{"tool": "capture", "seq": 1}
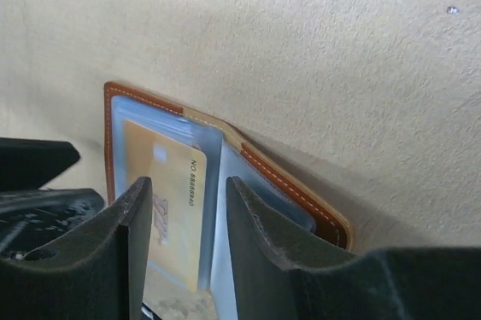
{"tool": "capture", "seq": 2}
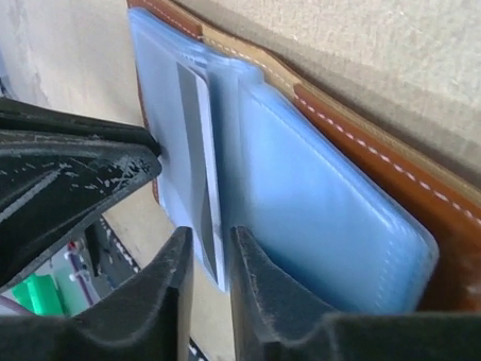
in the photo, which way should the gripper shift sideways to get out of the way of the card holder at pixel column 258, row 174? Left
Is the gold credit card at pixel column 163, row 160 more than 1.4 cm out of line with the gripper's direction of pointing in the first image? Yes
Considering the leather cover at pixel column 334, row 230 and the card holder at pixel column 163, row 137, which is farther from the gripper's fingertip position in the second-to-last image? The leather cover
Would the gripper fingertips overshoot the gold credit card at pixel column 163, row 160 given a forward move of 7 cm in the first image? Yes
